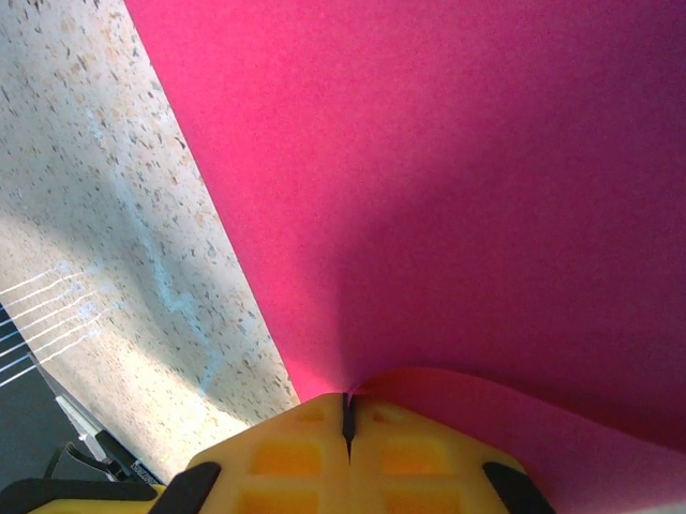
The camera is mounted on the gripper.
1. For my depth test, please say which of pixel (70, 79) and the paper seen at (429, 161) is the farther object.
pixel (70, 79)
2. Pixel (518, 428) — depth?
0.067 m
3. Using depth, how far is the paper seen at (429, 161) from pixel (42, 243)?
0.237 m
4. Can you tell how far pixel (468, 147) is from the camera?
0.052 m
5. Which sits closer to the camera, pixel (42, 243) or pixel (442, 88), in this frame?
pixel (442, 88)
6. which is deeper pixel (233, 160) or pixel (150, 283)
pixel (150, 283)
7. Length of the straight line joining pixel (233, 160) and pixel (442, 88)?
0.047 m
